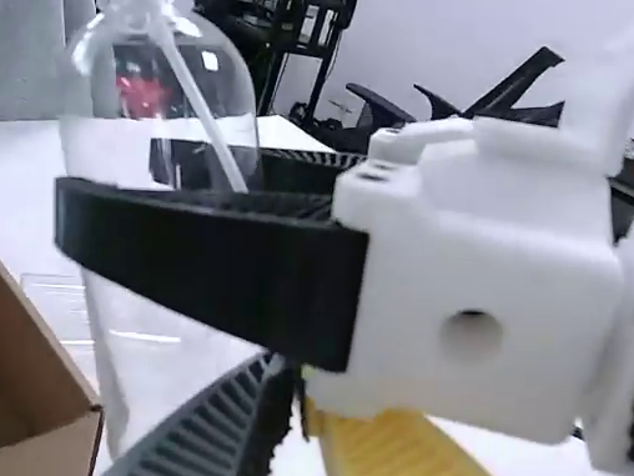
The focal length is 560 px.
**What distance separates the held bottle at (157, 100) from the camera? (Unit: centimeters)**
11.3 centimetres

**What distance separates the spot at (28, 55) from the camera? (Unit: centimeters)**
52.6 centimetres

**What distance separates the spot at (180, 280) from the camera? (Unit: centimeters)**
10.3 centimetres

**What distance separates the spot at (613, 312) from the camera? (Unit: centimeters)**
8.7 centimetres

**What distance separates the spot at (230, 425) from the camera? (Unit: centimeters)**
9.9 centimetres

**What distance separates the spot at (51, 301) from the camera? (Unit: centimeters)**
34.1 centimetres

